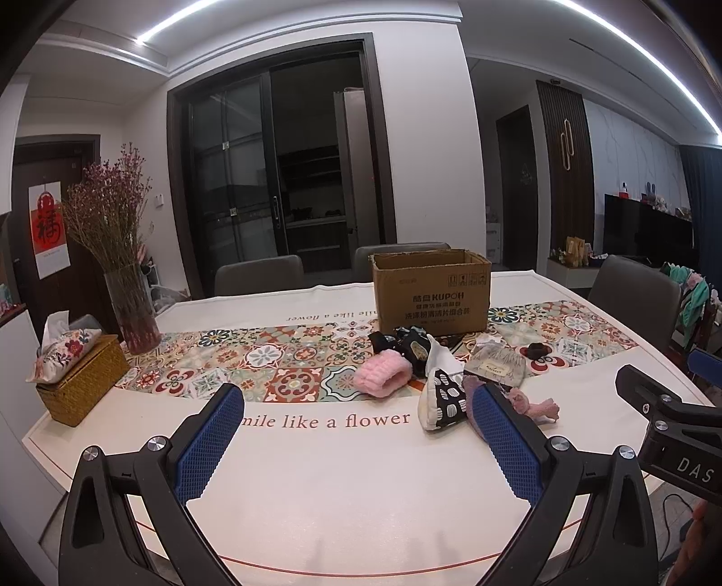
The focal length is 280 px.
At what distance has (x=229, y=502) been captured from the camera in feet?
0.785

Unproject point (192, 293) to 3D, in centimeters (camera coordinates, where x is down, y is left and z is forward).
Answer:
(-10.5, 128.8, 188.8)

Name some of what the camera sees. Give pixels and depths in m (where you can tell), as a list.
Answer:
- woven tissue box (81, 383)
- tabletop (317, 495): 0.257 m

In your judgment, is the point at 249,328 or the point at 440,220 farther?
the point at 440,220

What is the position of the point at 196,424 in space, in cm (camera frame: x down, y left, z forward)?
(4.0, 5.5, 7.7)

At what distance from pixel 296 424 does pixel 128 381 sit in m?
0.462

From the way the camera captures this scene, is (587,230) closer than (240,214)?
No

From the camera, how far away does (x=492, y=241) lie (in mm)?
3565

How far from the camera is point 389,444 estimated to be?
321 millimetres

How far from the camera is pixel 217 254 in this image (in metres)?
1.889

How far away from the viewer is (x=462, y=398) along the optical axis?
34.3cm

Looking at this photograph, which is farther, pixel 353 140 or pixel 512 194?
pixel 512 194

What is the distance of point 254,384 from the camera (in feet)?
1.523

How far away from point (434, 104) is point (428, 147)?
12.00 inches

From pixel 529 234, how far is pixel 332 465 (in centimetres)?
339.0

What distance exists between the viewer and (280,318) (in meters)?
0.737

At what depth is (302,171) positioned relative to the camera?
3514 millimetres

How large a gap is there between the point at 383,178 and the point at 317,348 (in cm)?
132.1
